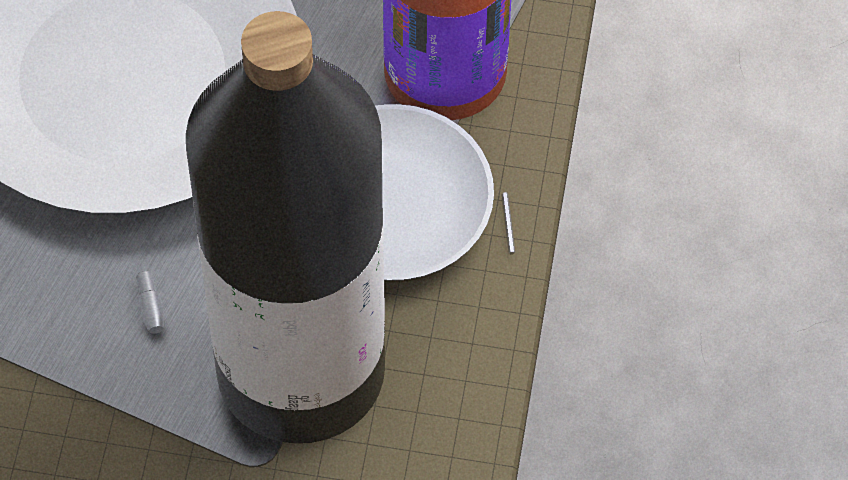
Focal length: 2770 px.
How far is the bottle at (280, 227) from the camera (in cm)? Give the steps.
Real size ≈ 8.5 cm
Edge pixels: (197, 232), (382, 222)
Apparent size = √((382 - 197)² + (232 - 222)²) = 185 px
Depth = focal length × real size / apparent size = 2770 × 8.5 / 185 = 127.3 cm
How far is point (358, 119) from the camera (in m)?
1.23
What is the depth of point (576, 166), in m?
2.30
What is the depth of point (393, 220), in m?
1.48
